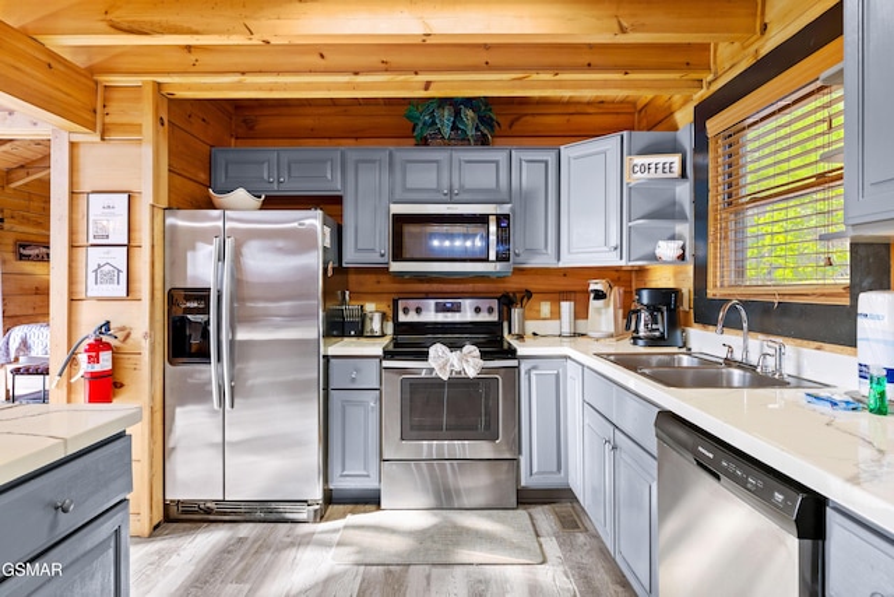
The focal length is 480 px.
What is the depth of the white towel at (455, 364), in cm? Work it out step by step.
Edge pixels: (427, 360), (483, 362)
Actual span ≈ 31.0 cm
Apparent span = √((483 − 427)² + (362 − 360)²) = 56 px
Distance = focal length × actual span ÷ apparent span = 480 × 31.0 ÷ 56 = 265.7 cm
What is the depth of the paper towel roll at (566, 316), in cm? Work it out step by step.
Edge pixels: (566, 300), (567, 336)
Actual span ≈ 24.3 cm
Apparent span = √((567 − 566)² + (336 − 300)²) = 36 px
Distance = focal length × actual span ÷ apparent span = 480 × 24.3 ÷ 36 = 324.0 cm
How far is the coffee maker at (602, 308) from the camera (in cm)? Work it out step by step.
Edge pixels: (601, 279), (601, 337)
Actual span ≈ 37.5 cm
Apparent span = 337 − 279 = 58 px
Distance = focal length × actual span ÷ apparent span = 480 × 37.5 ÷ 58 = 310.3 cm
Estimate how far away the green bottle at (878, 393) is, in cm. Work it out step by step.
Edge pixels: (878, 365), (878, 415)
Actual span ≈ 12.6 cm
Apparent span = 415 − 365 = 50 px
Distance = focal length × actual span ÷ apparent span = 480 × 12.6 ÷ 50 = 121.0 cm
